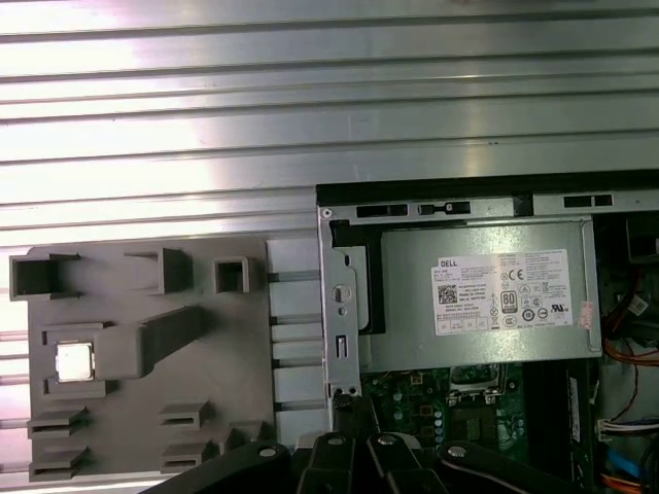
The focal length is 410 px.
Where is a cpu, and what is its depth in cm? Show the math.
Location: (75, 360)
Edges: (75, 343), (75, 381)
Span in the image = 381 - 343 = 38 px
Physical span ~ 3.3 cm
Depth = focal length * physical span / span in the image = 410 * 3.3 / 38 = 35.6 cm
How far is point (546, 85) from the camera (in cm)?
39.3
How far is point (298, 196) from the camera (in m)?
0.38
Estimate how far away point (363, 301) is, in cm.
21.0
